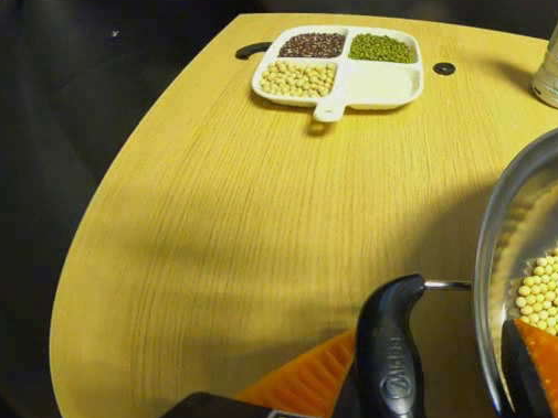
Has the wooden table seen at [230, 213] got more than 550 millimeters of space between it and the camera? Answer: No.
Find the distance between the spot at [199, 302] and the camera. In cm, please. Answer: 20.4 centimeters.
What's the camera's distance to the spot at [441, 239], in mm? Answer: 203 millimeters.
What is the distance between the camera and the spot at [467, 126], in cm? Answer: 26.5 centimeters.
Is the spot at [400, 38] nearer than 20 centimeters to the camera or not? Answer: No.
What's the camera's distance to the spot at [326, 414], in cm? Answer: 8.6 centimeters.
